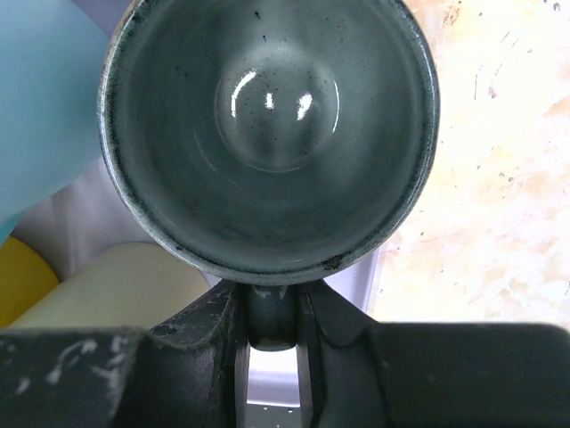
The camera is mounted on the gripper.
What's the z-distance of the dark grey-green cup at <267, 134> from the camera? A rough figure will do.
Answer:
Around 12 centimeters.
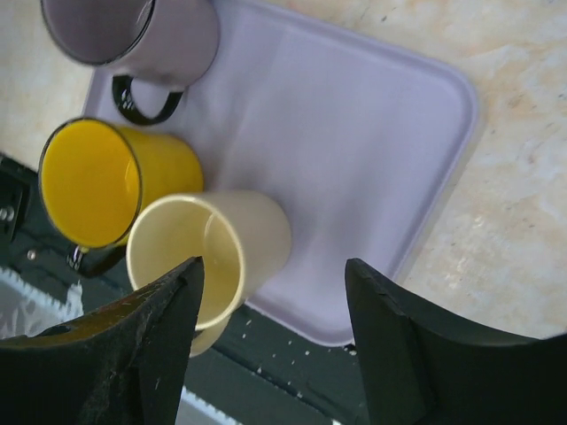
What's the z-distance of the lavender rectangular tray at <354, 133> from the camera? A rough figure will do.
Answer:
Around 26 centimeters.
